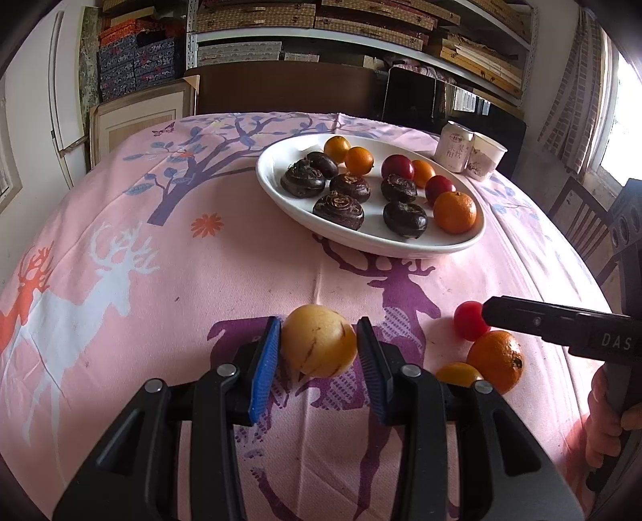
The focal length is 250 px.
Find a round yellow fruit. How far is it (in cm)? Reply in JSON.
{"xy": [319, 346], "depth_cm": 10.9}
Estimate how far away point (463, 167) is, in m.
0.384
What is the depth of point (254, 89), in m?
0.875
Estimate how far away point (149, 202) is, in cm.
22.6
